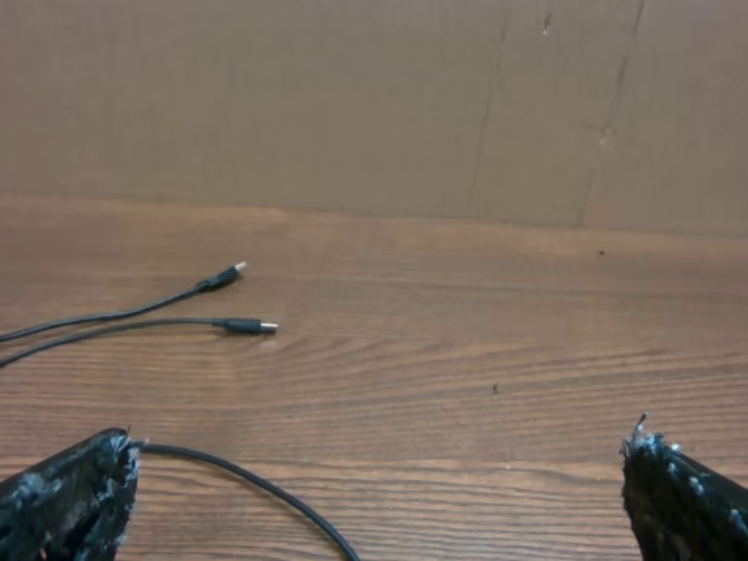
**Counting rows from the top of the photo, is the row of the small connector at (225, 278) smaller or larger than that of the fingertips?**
The row number is smaller for the small connector at (225, 278).

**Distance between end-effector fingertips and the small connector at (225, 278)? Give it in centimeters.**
That's about 38.8 centimetres.

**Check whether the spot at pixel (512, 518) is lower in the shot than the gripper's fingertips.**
Yes.

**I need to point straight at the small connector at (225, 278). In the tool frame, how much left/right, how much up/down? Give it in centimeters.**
Shift 14.6 centimetres to the left and 12.4 centimetres down.

